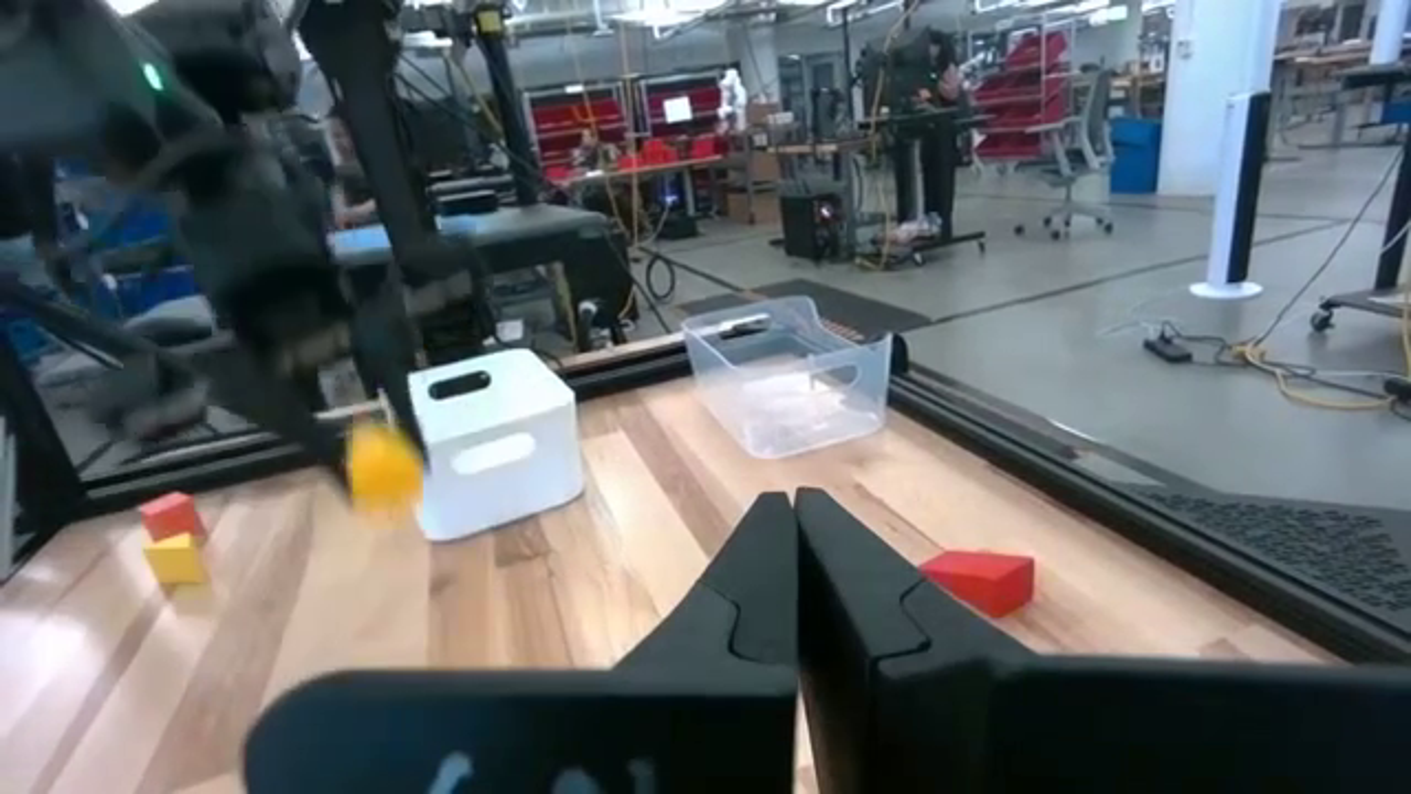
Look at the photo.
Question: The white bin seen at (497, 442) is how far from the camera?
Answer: 0.508 meters

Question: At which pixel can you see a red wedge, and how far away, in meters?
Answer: (979, 578), 0.377 meters

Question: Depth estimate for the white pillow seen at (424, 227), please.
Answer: I'd need a view that shows the white pillow, and this one doesn't.

